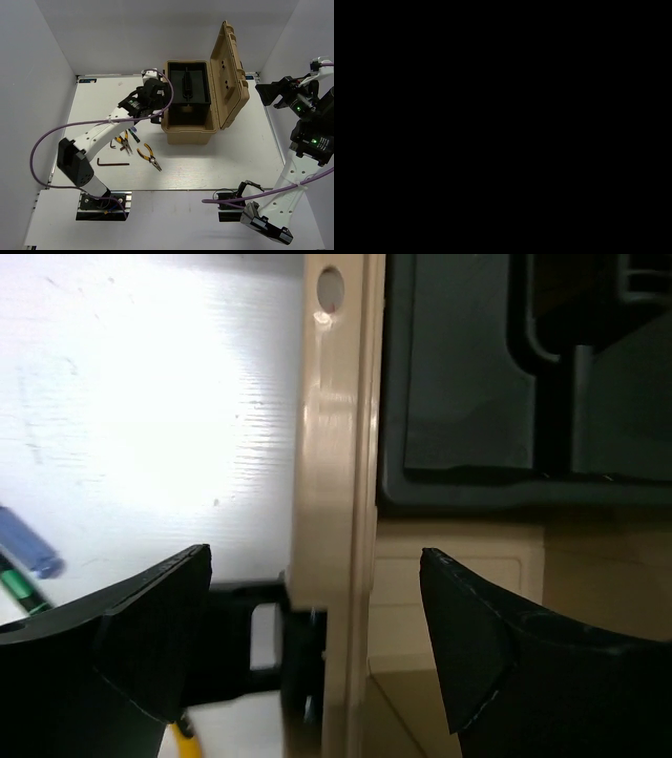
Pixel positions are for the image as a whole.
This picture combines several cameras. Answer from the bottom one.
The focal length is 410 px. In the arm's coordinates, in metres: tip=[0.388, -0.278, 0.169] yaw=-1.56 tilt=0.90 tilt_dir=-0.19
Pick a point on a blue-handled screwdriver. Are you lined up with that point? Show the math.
Blue-handled screwdriver: pixel (31, 545)
Spot straight below the gripper: (312, 556)
Gap right in the picture ≈ -0.153 m
Gap up in the picture ≈ -0.007 m (as if seen from straight overhead; perspective puts the point's pixel above the landing spot)
Picture right, in the arm's axes = (cos(yaw), sin(yaw)) = (cos(-1.56), sin(-1.56)) = (0.011, -1.000)
Picture up, in the arm's axes = (-sin(yaw), cos(yaw)) = (1.000, 0.011)
Move = gap right × picture right + gap up × picture up = -0.153 × (0.011, -1.000) + (-0.007) × (1.000, 0.011) = (-0.009, 0.153) m
Target = tip + move = (0.388, -0.278) + (-0.009, 0.153) = (0.379, -0.125) m
Distance to move = √((-0.009)² + 0.153²) = 0.153 m
Lined up (within 0.02 m)? 0.153 ≥ 0.02, so no
